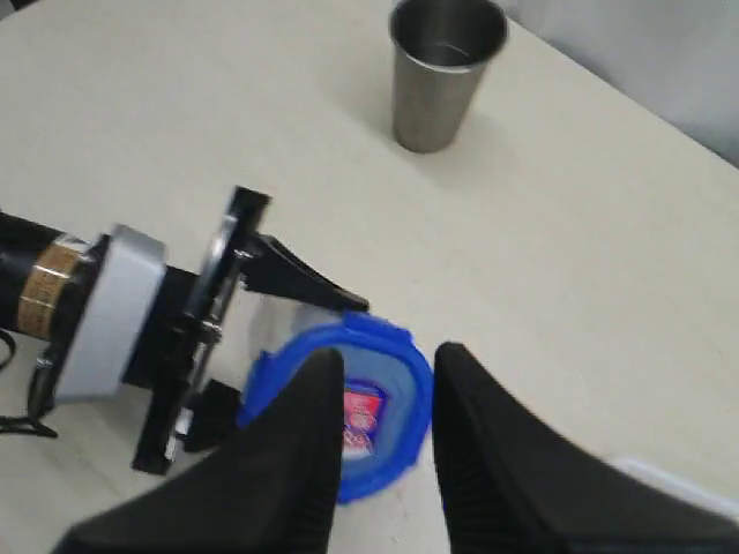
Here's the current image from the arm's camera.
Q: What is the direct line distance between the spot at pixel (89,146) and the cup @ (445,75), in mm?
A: 322 mm
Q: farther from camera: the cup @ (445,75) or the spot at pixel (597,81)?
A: the spot at pixel (597,81)
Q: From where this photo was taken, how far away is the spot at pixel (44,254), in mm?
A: 262 mm
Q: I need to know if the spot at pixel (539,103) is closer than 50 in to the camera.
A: yep
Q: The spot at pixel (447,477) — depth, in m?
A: 0.103 m
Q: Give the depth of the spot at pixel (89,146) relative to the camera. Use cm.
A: 51.4 cm
